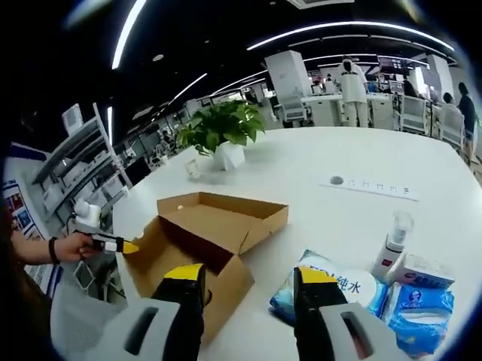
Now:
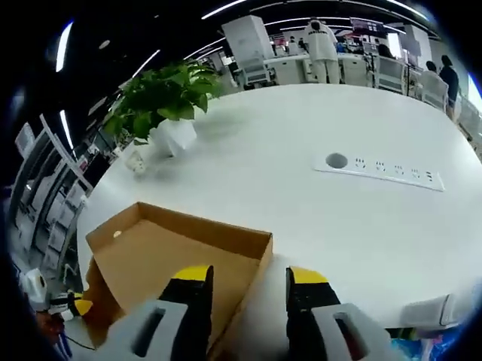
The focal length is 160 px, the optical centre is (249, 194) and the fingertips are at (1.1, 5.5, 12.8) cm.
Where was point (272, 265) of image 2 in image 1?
[286, 229]
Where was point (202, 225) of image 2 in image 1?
[242, 202]
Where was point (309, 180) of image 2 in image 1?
[315, 190]
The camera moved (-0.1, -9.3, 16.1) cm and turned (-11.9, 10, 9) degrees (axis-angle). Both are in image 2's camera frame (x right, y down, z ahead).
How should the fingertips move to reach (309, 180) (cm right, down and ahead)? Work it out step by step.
Match in image 1: (315, 190)
Lens distortion: small
Without the rotation = (315, 190) rotated by (11.9, -10, -9) degrees = (282, 149)
Parallax in y = 149 − 180 = -31 px
Pixels from centre = 149 − 194 = -45 px
Depth = (focal length × move down − pixels from centre × move ahead) ÷ parallax = (160 × (-9.3) − (-45) × 16.1) ÷ (-31) = (-1488 − (-724.5)) ÷ (-31) = -763.5 ÷ (-31) = 24.6 cm
Right of the camera ≈ 9.7 cm
Down from the camera ≈ -2.3 cm
Offset = (right, down, depth) − fingertips = (9.7, -2.3, 24.6) − (1.1, 5.5, 12.8) = (8.6, -7.8, 11.8) cm
Between the fingers? no
